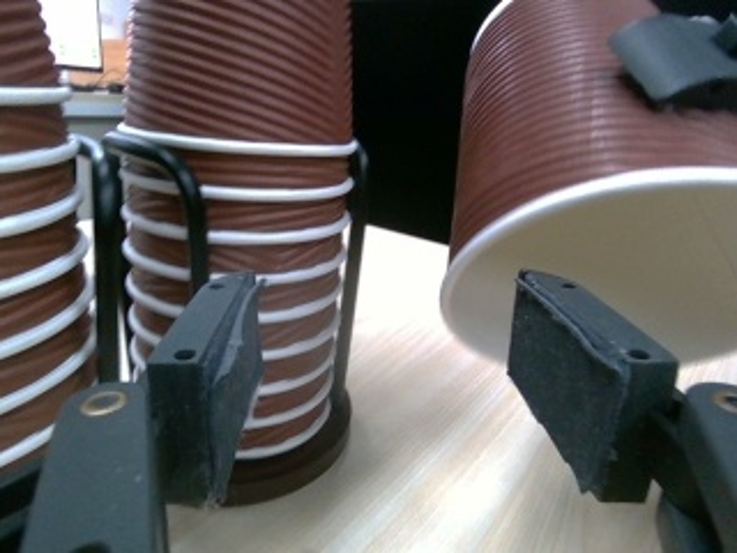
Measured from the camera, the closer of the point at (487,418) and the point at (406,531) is the point at (406,531).
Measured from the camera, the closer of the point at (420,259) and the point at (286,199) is the point at (286,199).
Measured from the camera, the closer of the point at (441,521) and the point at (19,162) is the point at (19,162).
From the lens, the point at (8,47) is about 10.6 cm away.
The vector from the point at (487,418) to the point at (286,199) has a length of 16.2 cm.
